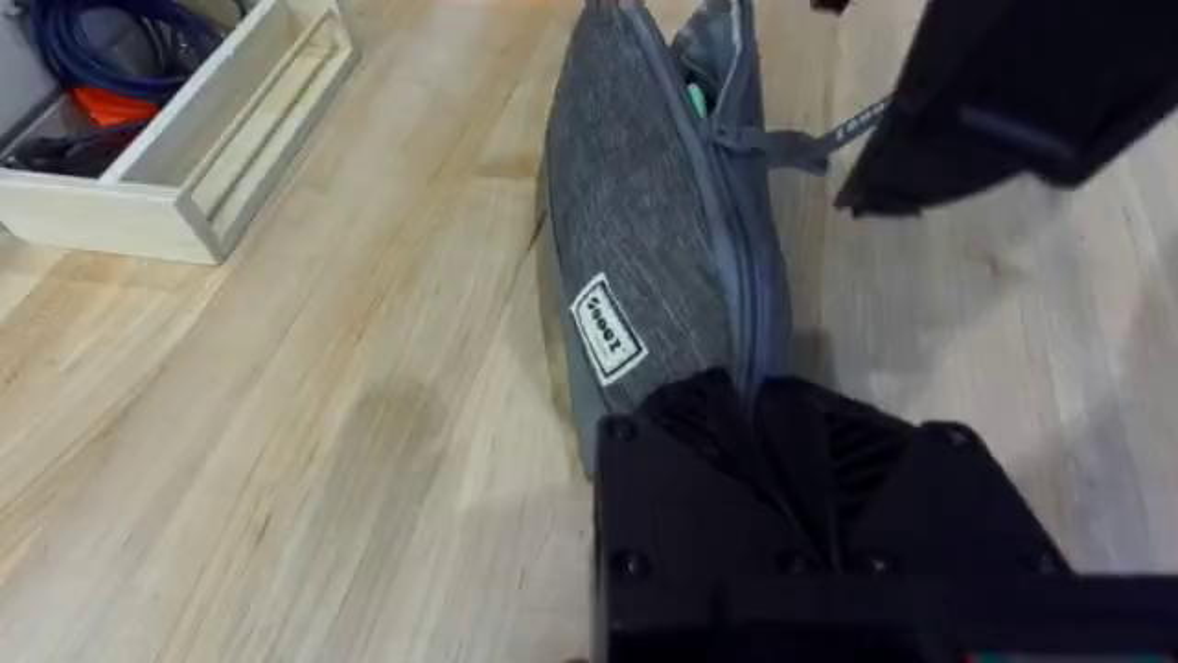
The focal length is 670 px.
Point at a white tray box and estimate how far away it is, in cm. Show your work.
Location: (186, 148)
Opposite edges: (62, 246), (352, 57)
Apparent size = √((352 - 62)² + (246 - 57)²) = 346 px
Actual size ≈ 18.9 cm
Distance from the camera = focal length · actual size / apparent size = 670 · 18.9 / 346 = 36.6 cm
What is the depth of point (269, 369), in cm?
28.7
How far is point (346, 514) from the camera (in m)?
0.247
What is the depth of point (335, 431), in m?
0.268
